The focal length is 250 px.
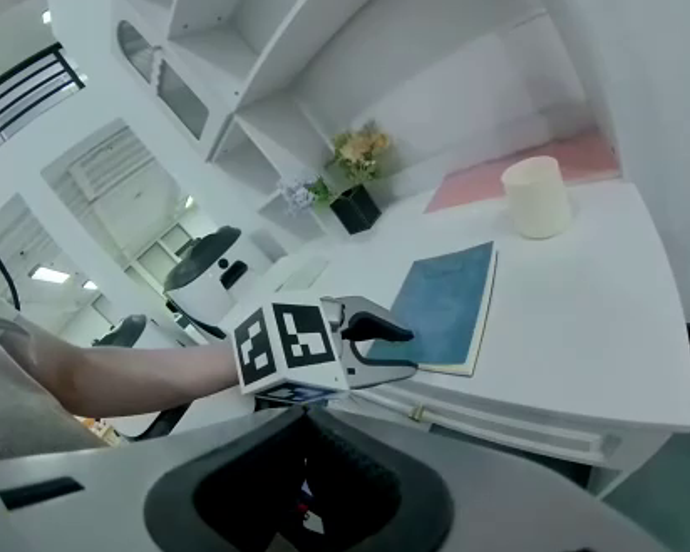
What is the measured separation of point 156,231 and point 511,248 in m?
4.84

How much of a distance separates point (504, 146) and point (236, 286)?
1.21 metres

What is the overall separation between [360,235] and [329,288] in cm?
23.1

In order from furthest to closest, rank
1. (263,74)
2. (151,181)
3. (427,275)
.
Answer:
(151,181) → (263,74) → (427,275)

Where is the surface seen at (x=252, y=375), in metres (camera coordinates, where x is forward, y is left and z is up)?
(0.183, 0.072, -0.079)

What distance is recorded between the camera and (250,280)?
1260 mm

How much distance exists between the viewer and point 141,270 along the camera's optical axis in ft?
11.97

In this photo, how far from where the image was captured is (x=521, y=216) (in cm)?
33.6

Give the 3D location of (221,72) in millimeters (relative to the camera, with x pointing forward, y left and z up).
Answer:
(580, 339, 606)

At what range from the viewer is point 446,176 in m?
0.68

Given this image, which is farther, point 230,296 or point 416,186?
point 230,296

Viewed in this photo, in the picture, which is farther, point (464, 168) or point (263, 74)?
point (464, 168)

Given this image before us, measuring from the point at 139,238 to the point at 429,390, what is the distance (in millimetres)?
4759

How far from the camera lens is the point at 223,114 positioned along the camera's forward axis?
599mm

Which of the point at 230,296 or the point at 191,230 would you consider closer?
the point at 230,296

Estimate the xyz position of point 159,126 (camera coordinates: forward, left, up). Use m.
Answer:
(1.262, 1.165, 1.002)

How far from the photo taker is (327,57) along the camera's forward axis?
60.4 centimetres

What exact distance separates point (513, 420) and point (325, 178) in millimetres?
766

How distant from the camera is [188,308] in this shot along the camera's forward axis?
3.841 feet

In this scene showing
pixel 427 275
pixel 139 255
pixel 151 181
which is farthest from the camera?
pixel 139 255

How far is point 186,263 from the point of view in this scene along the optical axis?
1140mm

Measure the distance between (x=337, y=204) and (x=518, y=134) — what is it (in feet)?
1.69

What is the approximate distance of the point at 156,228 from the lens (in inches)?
141.30
